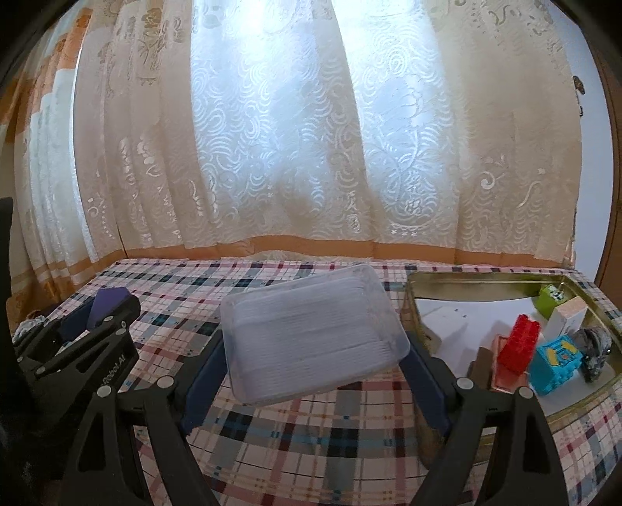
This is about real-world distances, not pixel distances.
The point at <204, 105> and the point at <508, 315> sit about 0.532 m from each other.
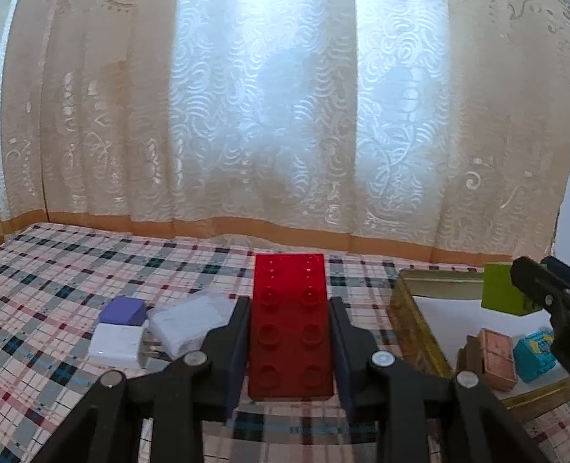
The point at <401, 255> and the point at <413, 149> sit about 0.175 m from each other.
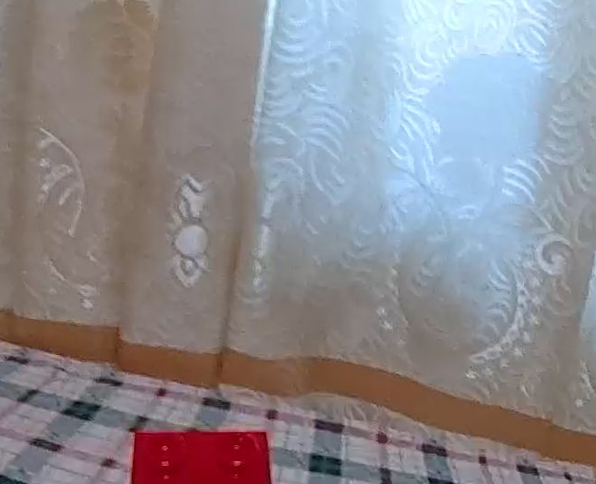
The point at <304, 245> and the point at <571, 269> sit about 0.204 m from each other.
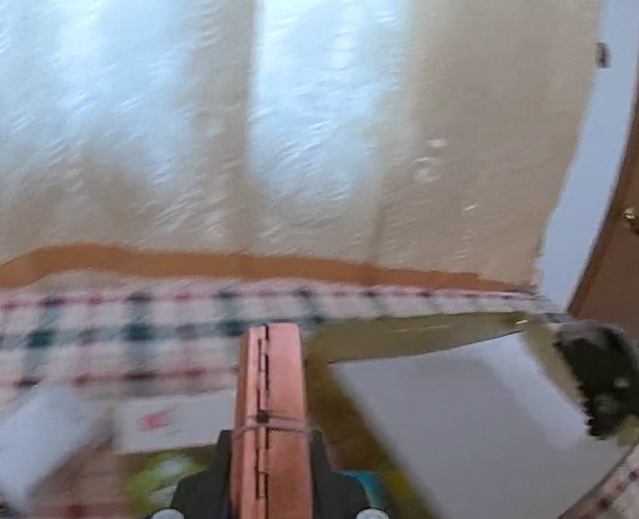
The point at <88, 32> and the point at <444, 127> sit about 0.369 m from each other.
